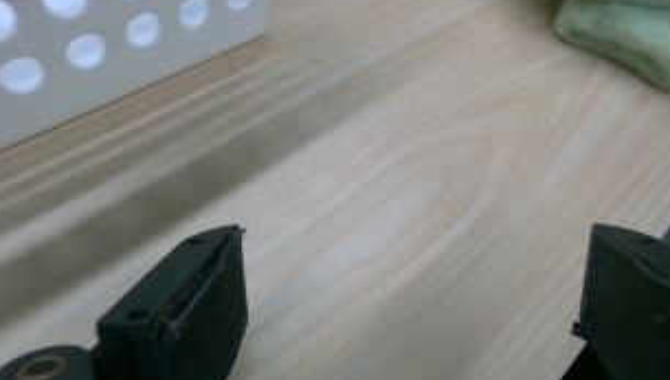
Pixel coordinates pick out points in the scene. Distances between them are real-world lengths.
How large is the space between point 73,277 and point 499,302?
107 millimetres

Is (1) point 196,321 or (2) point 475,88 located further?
(2) point 475,88

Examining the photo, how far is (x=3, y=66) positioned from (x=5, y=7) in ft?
0.048

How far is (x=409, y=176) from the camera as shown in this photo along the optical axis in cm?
14.5

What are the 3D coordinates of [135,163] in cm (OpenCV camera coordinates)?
(-5.3, -0.7, 13.4)

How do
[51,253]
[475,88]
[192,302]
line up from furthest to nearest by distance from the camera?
[475,88] → [51,253] → [192,302]

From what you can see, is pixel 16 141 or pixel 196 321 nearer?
pixel 196 321

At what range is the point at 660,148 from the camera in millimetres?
169

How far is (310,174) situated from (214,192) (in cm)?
2.7

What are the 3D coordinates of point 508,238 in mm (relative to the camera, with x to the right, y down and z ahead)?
(52, 14, 138)

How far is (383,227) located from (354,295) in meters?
0.022

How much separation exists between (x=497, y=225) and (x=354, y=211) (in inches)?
1.73

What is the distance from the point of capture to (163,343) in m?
0.062

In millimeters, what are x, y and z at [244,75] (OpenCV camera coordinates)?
(-28, -36, 157)

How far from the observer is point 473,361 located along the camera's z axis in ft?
0.385

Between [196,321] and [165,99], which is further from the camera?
[165,99]

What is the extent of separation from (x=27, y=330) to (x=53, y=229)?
0.025m

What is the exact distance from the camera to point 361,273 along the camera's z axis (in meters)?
0.126

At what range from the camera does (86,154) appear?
0.436ft

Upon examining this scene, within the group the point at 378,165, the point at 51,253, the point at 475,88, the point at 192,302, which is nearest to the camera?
the point at 192,302

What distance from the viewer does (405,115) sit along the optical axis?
6.23 inches

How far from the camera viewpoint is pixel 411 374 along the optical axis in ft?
0.372

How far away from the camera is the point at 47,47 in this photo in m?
0.115
